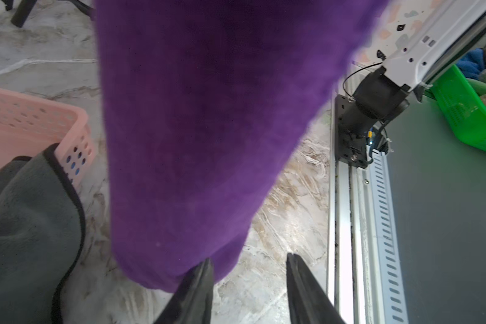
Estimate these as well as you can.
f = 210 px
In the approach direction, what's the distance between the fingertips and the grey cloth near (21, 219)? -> 6.2 cm.
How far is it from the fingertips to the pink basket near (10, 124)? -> 36.1 cm.
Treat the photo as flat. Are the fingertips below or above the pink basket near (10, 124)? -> Below.
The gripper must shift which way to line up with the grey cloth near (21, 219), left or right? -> Left.
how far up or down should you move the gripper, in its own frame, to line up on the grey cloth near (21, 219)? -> 3.6 cm down.
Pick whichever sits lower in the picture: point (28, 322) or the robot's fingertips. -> Point (28, 322).
